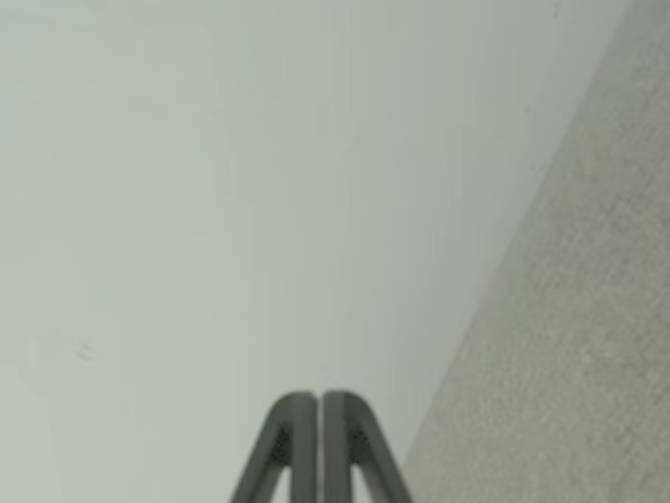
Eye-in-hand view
[request] depth of the surface at column 587, row 473
No need to be exact.
[reply] 28 cm, roughly.
[request] Give the depth of the surface at column 136, row 157 relative to the camera. No need to be exact.
[reply] The camera is 63 cm from the surface at column 136, row 157.
[request] Report the depth difference of the surface at column 639, row 47 with respect to the surface at column 573, row 478. No need to be exact.
[reply] The surface at column 639, row 47 is 6 cm farther back.
[request] Please estimate how far the surface at column 136, row 157 lies from the surface at column 169, row 76. No need to be exact.
[reply] My estimate is 7 cm.
[request] Could you estimate how far the surface at column 386, row 333 is from the camera? No need to be exact.
[reply] That's 71 cm.
[request] From the camera, how far is the surface at column 144, row 278? No need to be exact.
[reply] 68 cm.
[request] what is distance of the surface at column 169, row 76 to the camera
No need to be exact.
[reply] Maybe 61 cm.
